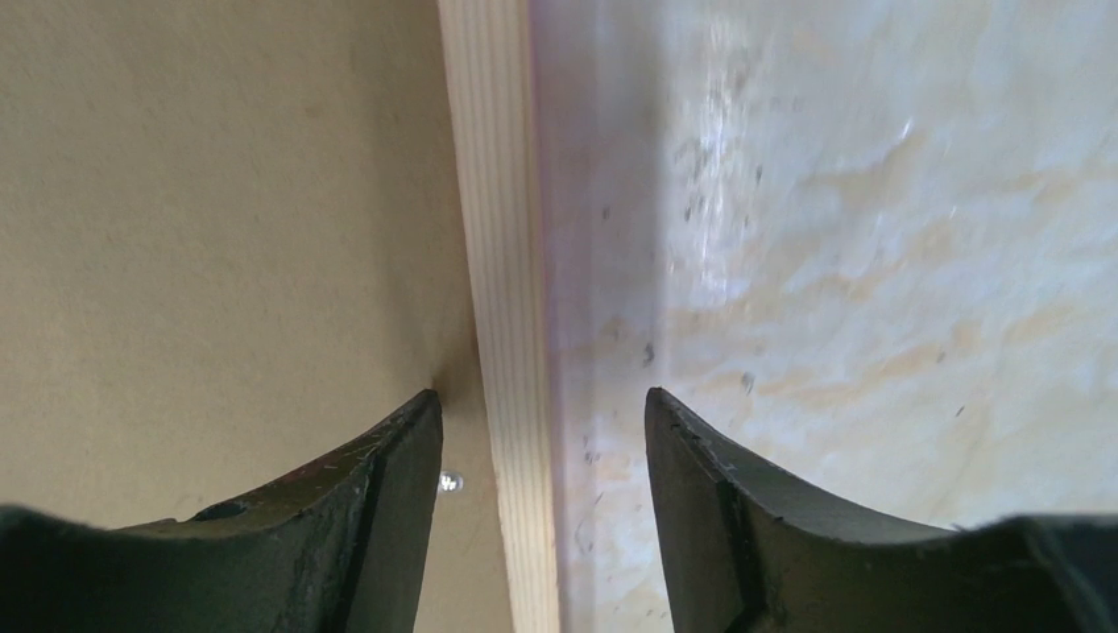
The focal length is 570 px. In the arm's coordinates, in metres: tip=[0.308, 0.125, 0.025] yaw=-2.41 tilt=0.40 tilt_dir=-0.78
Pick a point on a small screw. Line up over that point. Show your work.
Small screw: at (452, 482)
Where the gripper would land: (545, 387)
Gap right in the image ≈ -0.029 m
Gap up in the image ≈ -0.041 m
Image right, in the arm's axes = (cos(yaw), sin(yaw)) = (cos(-2.41), sin(-2.41)) = (-0.744, -0.668)
Image up, in the arm's axes = (-sin(yaw), cos(yaw)) = (0.668, -0.744)
Move = gap right · image right + gap up · image up = -0.029 · (-0.744, -0.668) + (-0.041) · (0.668, -0.744) = (-0.006, 0.050) m
Target = tip + move = (0.308, 0.125) + (-0.006, 0.050) = (0.302, 0.175) m
Length of the move = √((-0.006)² + 0.050²) = 0.050 m
Lined up already (within 0.02 m)? 0.050 ≥ 0.02, so no
